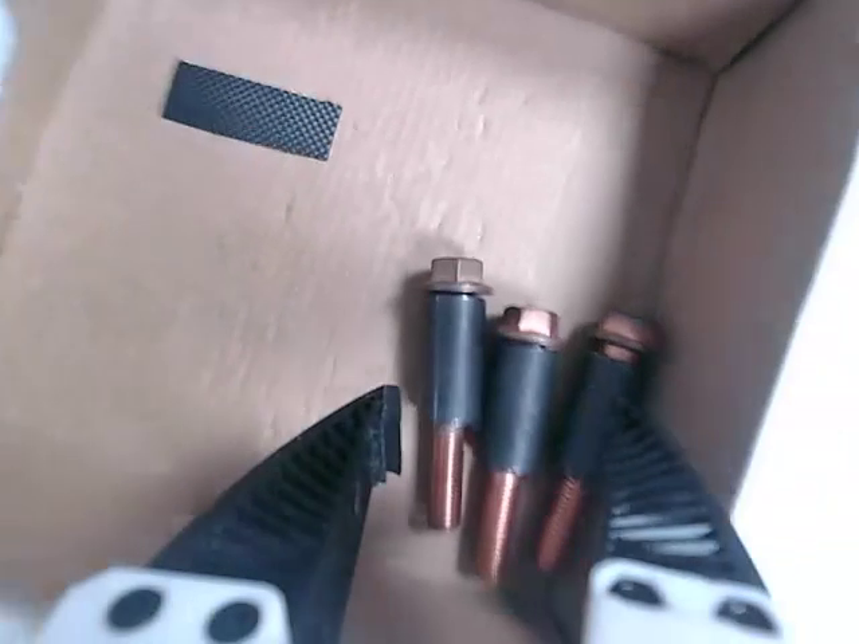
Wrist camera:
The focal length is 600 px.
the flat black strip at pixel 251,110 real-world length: 4.9 cm
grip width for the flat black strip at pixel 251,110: 1.7 cm
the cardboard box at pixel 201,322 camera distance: 17.2 cm
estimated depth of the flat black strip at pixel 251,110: 17.5 cm
